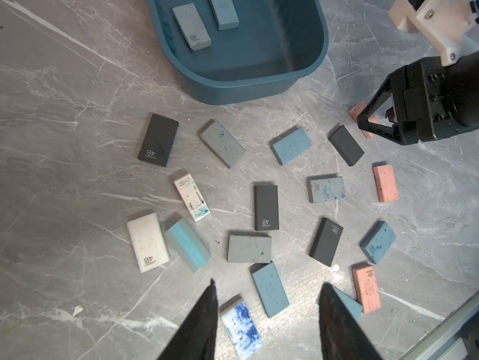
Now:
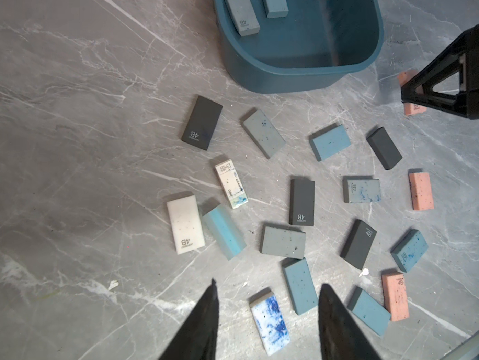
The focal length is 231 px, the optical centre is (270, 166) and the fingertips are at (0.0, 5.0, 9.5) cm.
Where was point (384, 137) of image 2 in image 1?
[345, 135]
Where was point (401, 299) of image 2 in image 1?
[372, 291]
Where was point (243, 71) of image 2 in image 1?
[193, 86]
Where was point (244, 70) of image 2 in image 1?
[193, 85]
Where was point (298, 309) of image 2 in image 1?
[269, 313]
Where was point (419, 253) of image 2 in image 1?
[387, 243]
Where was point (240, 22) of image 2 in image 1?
[190, 37]
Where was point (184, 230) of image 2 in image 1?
[146, 248]
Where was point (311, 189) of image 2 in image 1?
[274, 193]
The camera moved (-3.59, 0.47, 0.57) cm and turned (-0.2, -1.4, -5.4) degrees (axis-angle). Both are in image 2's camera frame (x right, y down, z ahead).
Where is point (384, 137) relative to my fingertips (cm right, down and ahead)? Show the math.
In image 1: (345, 135)
Lens distortion: small
With the camera's turn undone = (345, 135) rotated by (0.2, 1.4, 5.4) degrees = (354, 141)
Parallax in x = 354 - 384 = -30 px
Pixels from centre = 354 - 270 = 84 px
Depth = (focal length · move right - pixels from centre · move ahead) / parallax = (231 · (-3.59) - 84 · 0.57) / (-30) = (-829.29 - 47.88) / (-30) = -877.17 / (-30) = 29.2 cm
Right of the camera ≈ 14.5 cm
Down from the camera ≈ -3.4 cm
Offset = (right, down, depth) - fingertips = (14.5, -3.4, 29.2) - (0.0, 5.0, 9.5) = (14.5, -8.4, 19.7) cm
Would closing now pinch that exact spot? no
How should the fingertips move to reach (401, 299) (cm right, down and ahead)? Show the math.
In image 1: (372, 291)
Lens distortion: small
With the camera's turn undone = (372, 291) rotated by (0.2, 1.4, 5.4) degrees = (366, 301)
Parallax in x = 366 - 401 = -35 px
Pixels from centre = 366 - 270 = 96 px
Depth = (focal length · move right - pixels from centre · move ahead) / parallax = (231 · (-3.59) - 96 · 0.57) / (-35) = (-829.29 - 54.72) / (-35) = -884.01 / (-35) = 25.3 cm
Right of the camera ≈ 14.4 cm
Down from the camera ≈ 13.7 cm
Offset = (right, down, depth) - fingertips = (14.4, 13.7, 25.3) - (0.0, 5.0, 9.5) = (14.4, 8.7, 15.8) cm
Would closing now pinch that exact spot? no
